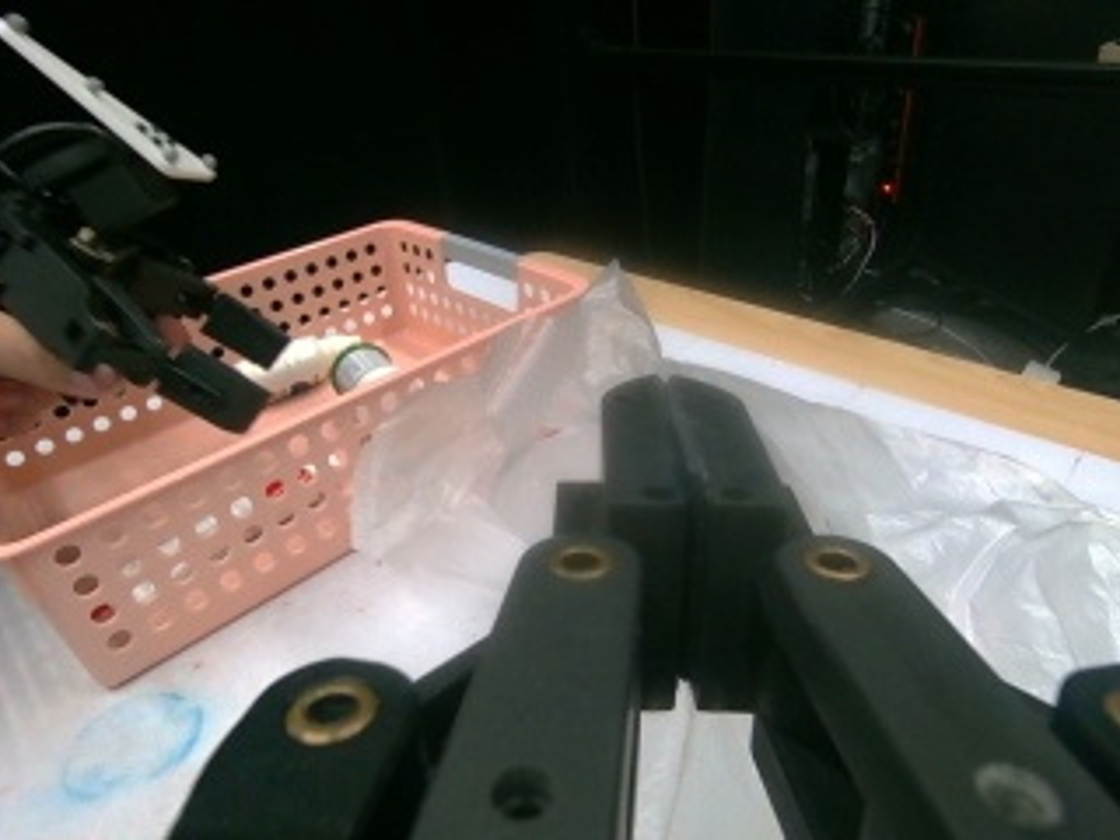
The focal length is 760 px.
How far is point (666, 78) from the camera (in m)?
1.370
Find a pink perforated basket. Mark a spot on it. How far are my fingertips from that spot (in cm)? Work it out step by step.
Where the fingertips would meet: at (664, 464), depth: about 11.2 cm
Pink perforated basket: at (155, 516), depth: about 28.7 cm
Ahead = object depth - fingertip depth = 28.7 - 11.2 = 17.5 cm
Right of the fingertips: about -17.9 cm
Down from the fingertips: about 3.0 cm
Distance = sqrt(ahead^2 + right^2 + down^2) = sqrt(17.5^2 + (-17.9)^2 + 3.0^2) = 25.2 cm
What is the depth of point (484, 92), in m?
1.461
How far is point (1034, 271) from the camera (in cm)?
167.3
